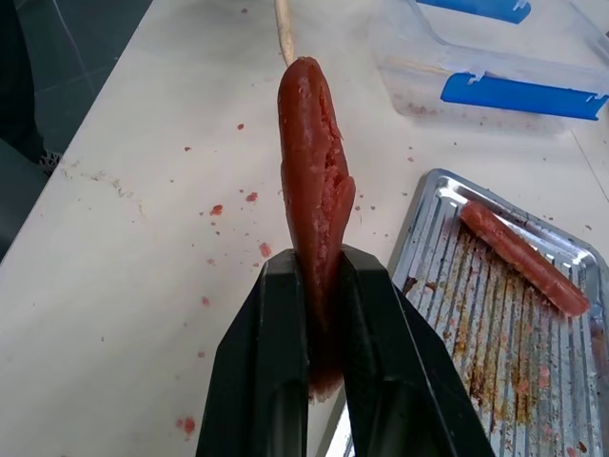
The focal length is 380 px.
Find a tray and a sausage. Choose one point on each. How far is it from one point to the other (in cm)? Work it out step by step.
Tray: pixel (531, 364), depth ~ 20.7 cm
Sausage: pixel (506, 243), depth ~ 23.3 cm
Gap across the image ~ 6.7 cm
Depth gap = 23.3 - 20.7 = 2.6 cm
Straight-line distance = sqrt(gap across the image**2 + depth gap**2) = sqrt(6.7**2 + 2.6**2) = 7.2 cm
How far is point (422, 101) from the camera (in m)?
0.32
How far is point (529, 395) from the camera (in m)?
0.20
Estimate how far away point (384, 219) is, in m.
0.24
